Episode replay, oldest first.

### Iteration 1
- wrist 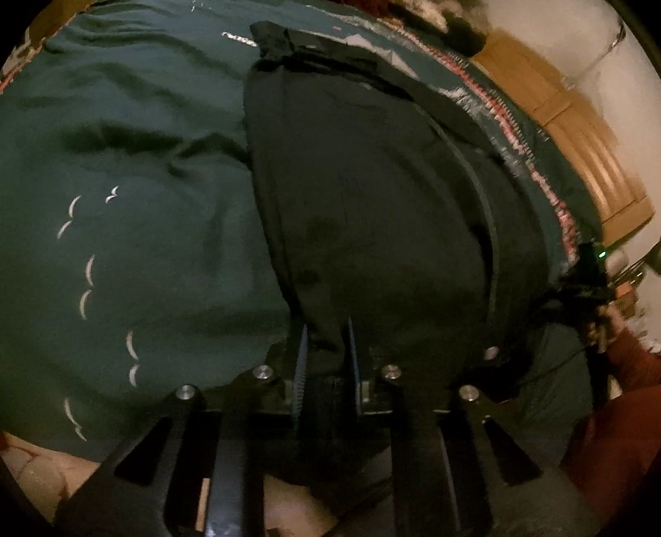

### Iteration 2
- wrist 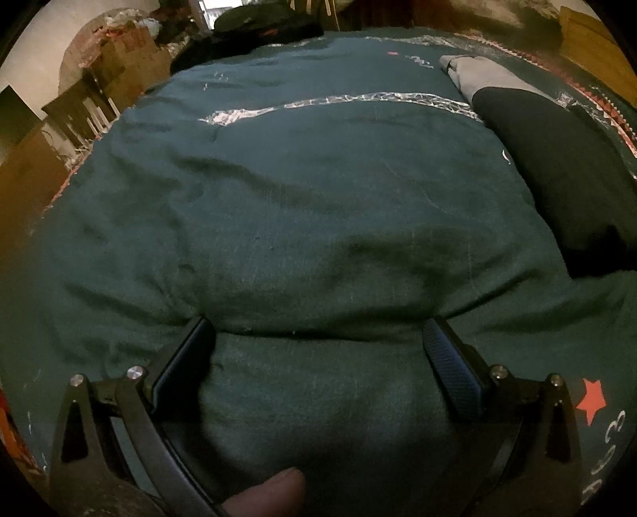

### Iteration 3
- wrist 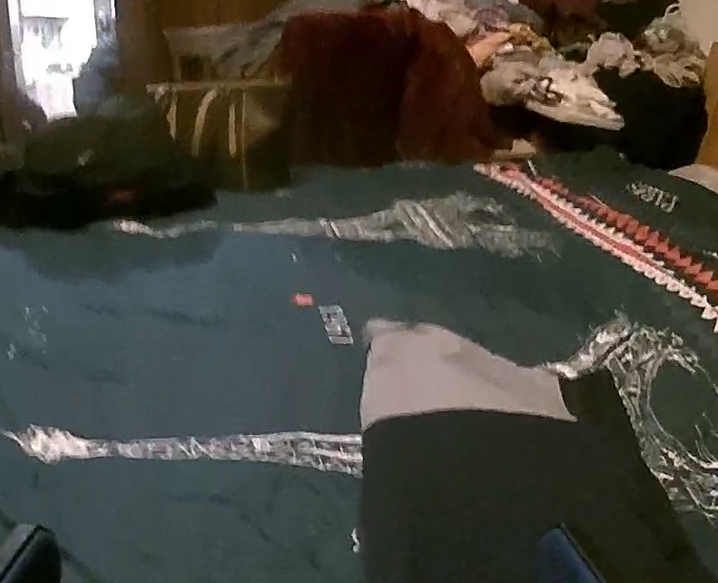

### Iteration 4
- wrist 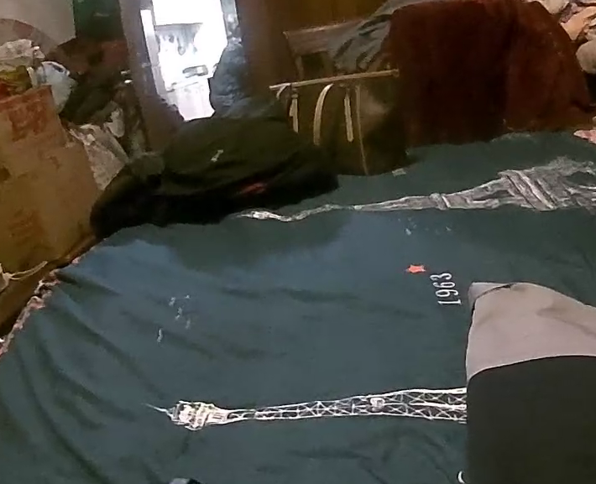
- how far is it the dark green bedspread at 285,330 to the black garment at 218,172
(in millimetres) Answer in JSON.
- {"result_mm": 535}
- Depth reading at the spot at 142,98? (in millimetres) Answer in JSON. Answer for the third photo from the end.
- {"result_mm": 421}
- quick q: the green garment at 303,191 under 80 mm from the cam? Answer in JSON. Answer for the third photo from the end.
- {"result": false}
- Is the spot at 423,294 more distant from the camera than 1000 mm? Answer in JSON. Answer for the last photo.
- {"result": false}
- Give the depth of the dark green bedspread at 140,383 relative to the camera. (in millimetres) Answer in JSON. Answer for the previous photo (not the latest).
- {"result_mm": 517}
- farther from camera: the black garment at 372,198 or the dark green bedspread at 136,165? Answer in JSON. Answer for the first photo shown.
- {"result": "black garment"}
